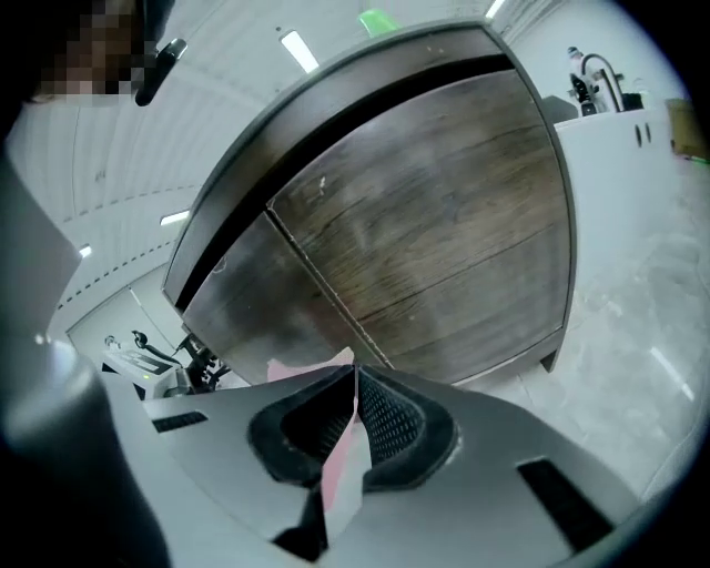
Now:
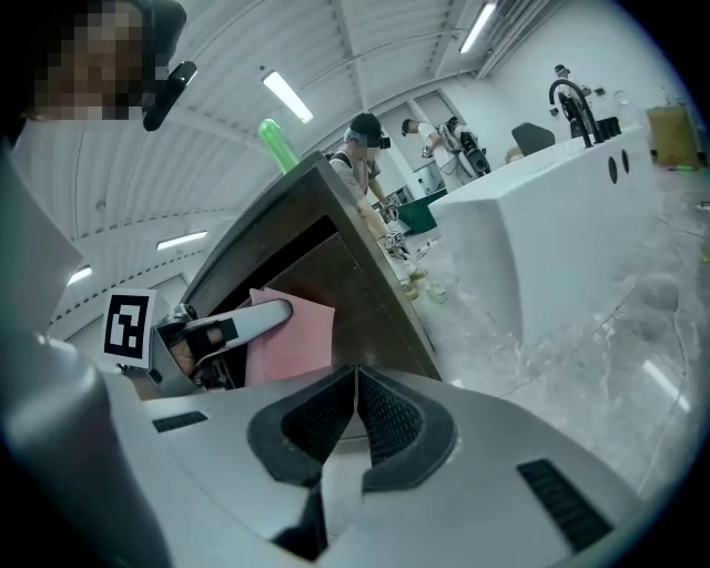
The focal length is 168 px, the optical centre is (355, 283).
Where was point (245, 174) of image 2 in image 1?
hidden
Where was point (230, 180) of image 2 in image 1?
hidden
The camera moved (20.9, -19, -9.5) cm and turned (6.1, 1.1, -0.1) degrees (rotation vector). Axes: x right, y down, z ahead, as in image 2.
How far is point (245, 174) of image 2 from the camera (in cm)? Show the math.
Same point in image 1: hidden, so can't triangulate
Depth ≈ 264.3 cm
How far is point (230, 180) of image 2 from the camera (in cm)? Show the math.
Same point in image 1: hidden, so can't triangulate
Depth ≈ 245.9 cm
